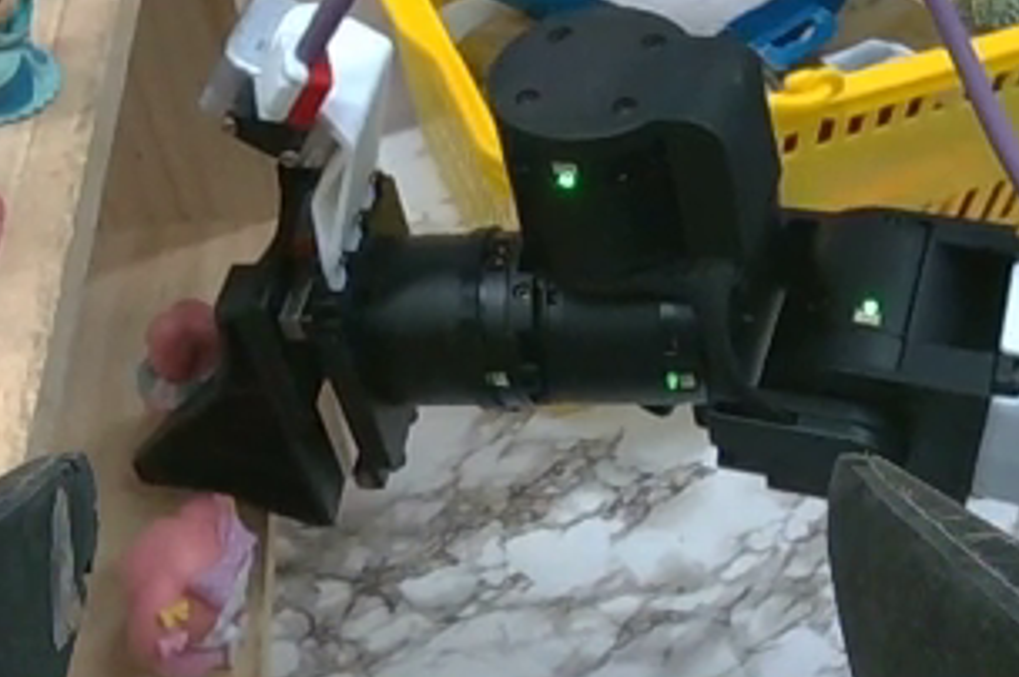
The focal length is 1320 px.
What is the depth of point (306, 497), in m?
0.444
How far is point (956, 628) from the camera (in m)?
0.107
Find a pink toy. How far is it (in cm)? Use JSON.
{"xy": [186, 571], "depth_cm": 40.5}
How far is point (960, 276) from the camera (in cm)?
37.2
